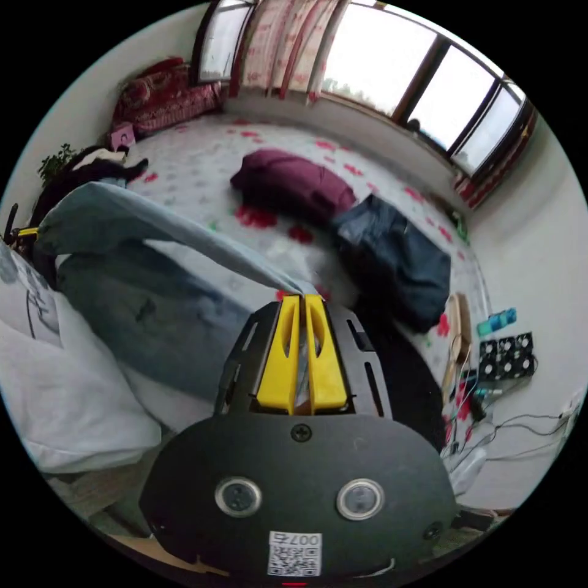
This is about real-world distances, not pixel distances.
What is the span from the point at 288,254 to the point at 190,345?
1.028 ft

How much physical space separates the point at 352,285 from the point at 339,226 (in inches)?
6.17

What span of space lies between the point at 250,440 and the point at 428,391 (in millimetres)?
409

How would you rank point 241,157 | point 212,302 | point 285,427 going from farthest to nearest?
point 241,157 > point 212,302 > point 285,427

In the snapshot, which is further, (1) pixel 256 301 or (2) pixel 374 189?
(2) pixel 374 189

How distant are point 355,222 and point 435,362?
1.610 ft

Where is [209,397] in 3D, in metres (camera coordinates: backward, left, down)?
(-0.270, 0.153, 0.181)

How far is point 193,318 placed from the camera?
1.046ft

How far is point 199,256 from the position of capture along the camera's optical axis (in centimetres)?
37.8

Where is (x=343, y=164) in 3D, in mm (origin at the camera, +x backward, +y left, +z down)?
(-788, -294, -776)

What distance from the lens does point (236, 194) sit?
0.489 metres

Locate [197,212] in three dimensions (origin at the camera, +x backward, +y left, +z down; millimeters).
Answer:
(-430, 281, -260)

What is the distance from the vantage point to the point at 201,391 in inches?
10.63

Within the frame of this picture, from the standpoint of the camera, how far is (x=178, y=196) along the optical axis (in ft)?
1.451

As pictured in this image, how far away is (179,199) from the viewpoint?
438mm

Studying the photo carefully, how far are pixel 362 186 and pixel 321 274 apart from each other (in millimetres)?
643

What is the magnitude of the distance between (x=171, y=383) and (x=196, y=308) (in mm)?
161

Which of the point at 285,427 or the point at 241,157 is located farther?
the point at 241,157

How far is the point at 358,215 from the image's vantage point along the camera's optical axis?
0.396 m

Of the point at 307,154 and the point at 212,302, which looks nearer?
the point at 212,302

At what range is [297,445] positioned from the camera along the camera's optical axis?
0.041 meters

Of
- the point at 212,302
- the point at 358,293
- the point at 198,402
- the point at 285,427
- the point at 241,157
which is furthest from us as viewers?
the point at 241,157

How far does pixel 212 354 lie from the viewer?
0.993ft
